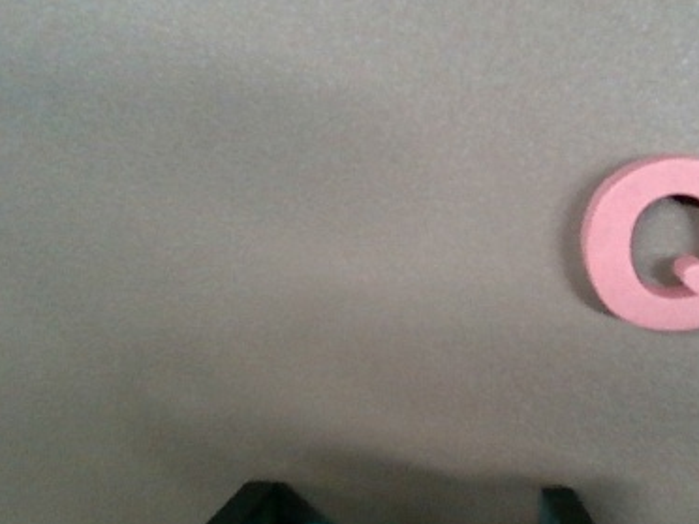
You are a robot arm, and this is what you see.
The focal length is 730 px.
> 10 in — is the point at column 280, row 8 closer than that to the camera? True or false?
true
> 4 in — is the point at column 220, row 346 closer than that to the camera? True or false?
false
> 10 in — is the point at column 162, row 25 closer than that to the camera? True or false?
true
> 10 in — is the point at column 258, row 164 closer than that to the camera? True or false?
true
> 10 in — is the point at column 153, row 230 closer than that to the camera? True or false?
true
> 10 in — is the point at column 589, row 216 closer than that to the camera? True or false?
true
